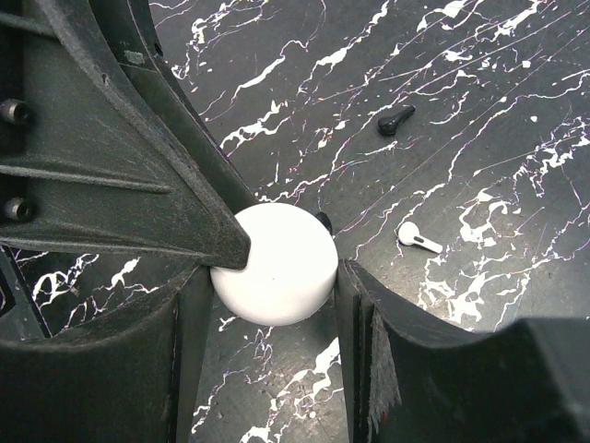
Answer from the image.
Query: Give the horizontal offset in the image from the fingertips to the white earbud at (418, 238). I need it in meters.
Result: 0.096 metres to the right
Query: How far away along the pointing direction is the white earbud at (418, 238) from the gripper fingertips (meters)?
Result: Roughly 0.070 metres
Query: Operator question: is the black earbud at (396, 120) to the gripper's left in this view? Write 1 for yes and 0 for no.
Result: 0
Query: Still short of the black earbud at (396, 120) after the jaws advance 0.064 metres straight ahead? Write 1 for yes and 0 for no.
Result: 1
